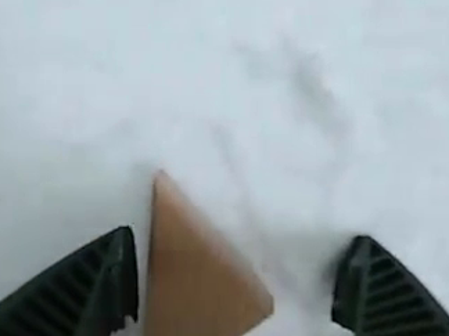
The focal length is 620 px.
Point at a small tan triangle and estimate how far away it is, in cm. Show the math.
Location: (193, 293)
Edge pixels: (145, 286), (270, 294)
Apparent size = √((270 - 145)² + (294 - 286)²) = 125 px
Actual size ≈ 2.7 cm
Distance = focal length × actual size / apparent size = 620 × 2.7 / 125 = 13.4 cm
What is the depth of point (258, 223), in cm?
13.0
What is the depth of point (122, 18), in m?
0.118
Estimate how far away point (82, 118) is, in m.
0.125
